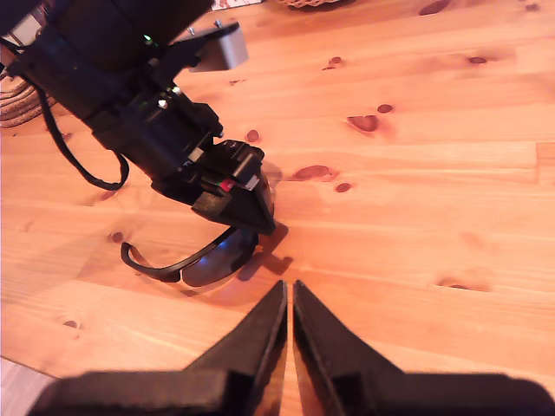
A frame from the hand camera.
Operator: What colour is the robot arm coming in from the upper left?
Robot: Mostly black
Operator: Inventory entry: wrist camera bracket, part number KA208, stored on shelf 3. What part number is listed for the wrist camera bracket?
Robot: The part number listed is KA208.
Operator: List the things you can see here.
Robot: There is a black robot arm, a pair of sunglasses, a knotty wooden tabletop, dark gripper fingers at the bottom, and parts of woven-looking items at the edges.
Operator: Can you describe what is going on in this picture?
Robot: A black robot arm reaches in from the upper left over a knotty wooden surface, with its end at a pair of dark sunglasses. The dark fingers of another gripper show at the bottom edge, and parts of woven-looking items are visible near the top and left edges.
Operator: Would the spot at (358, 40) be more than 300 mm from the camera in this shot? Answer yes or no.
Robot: Yes.
